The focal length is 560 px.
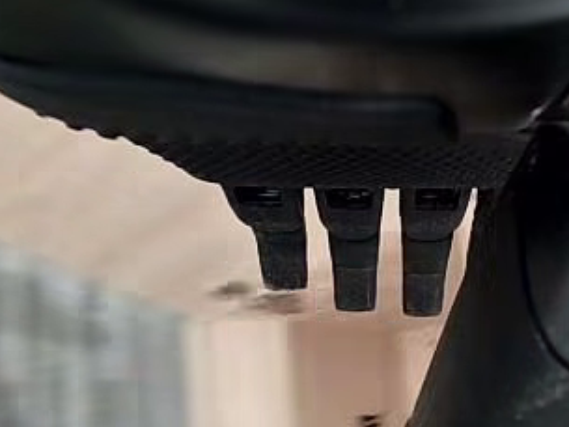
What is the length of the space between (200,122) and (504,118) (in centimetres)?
3.3

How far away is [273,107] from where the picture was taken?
6.3cm

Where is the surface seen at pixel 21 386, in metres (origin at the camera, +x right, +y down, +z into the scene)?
(-0.254, 0.173, 0.604)

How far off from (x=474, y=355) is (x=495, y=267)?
13mm

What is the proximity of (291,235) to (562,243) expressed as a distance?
0.10m

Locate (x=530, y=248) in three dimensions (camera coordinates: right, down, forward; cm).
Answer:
(2.9, 0.4, 6.4)

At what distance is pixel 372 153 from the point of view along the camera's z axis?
8.4 centimetres

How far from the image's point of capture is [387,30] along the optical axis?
0.175 feet

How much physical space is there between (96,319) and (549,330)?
2.158 feet

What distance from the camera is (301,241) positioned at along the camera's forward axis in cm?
15.9

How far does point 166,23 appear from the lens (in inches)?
2.24

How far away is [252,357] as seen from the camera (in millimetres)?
680

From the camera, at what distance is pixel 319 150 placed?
0.284 feet

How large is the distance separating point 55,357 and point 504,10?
0.66m

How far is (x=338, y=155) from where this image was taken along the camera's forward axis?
0.284 feet

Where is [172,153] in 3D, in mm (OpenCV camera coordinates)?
(-16, -8, 88)

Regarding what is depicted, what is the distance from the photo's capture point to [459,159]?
0.273ft

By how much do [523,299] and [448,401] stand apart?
23 mm
